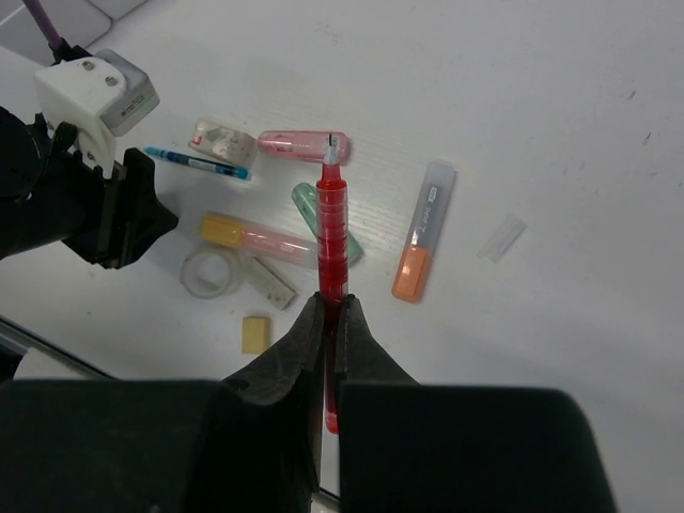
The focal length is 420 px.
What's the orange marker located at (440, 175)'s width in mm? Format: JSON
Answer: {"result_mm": 25}
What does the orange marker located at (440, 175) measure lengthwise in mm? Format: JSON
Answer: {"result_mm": 118}
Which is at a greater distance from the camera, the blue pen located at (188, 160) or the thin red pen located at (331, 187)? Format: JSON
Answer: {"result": "blue pen"}
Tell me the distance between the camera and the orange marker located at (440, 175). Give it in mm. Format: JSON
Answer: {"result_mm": 350}
